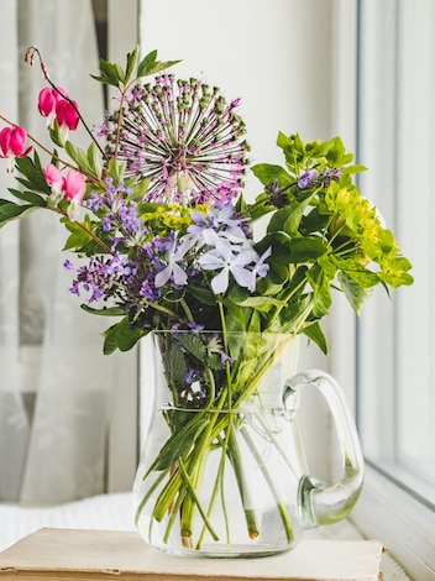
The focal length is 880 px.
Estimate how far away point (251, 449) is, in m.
0.675
